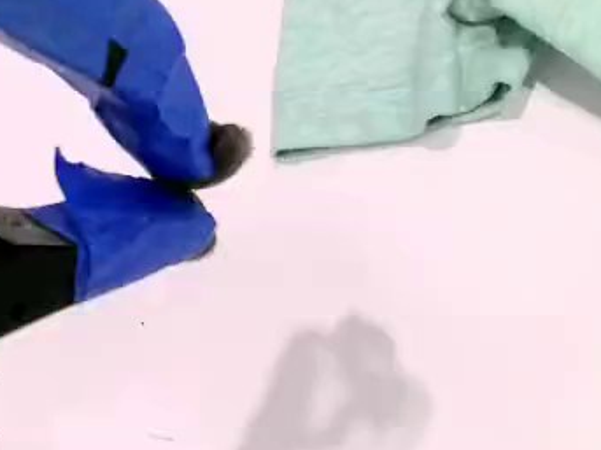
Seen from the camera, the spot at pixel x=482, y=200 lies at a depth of 14.4 centimeters.
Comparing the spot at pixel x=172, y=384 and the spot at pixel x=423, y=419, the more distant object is the spot at pixel x=172, y=384.
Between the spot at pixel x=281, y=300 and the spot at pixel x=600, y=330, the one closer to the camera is the spot at pixel x=600, y=330.
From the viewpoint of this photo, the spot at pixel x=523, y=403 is 13.2 centimeters away.
